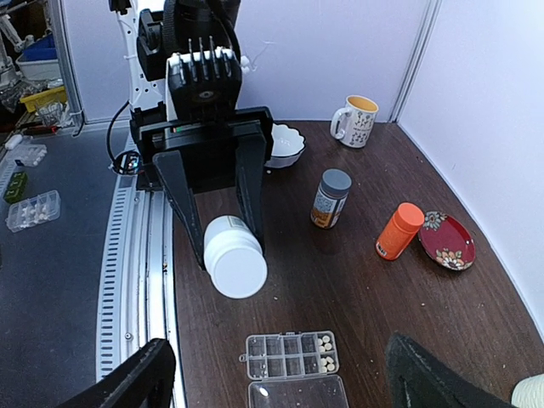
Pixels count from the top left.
Please give distance of the spot at pixel [422, 388] from the spot at pixel [178, 299]. I need it in cm. -> 40.2 centimeters
What is the distance between the camera and the spot at pixel [392, 30]? I need it in cm. -> 71.0 centimeters
Tell me the distance from the camera to the spot at pixel [458, 80]. I need it in cm. -> 64.7 centimeters
Identify the one closer to the camera: the spot at pixel [422, 388] or the spot at pixel [280, 87]. -> the spot at pixel [422, 388]
What is the depth value of the spot at pixel [133, 269]? I need it in cm. -> 43.0 centimeters
hey which is further back, the spot at pixel [201, 19] or the spot at pixel [178, 299] -> the spot at pixel [178, 299]
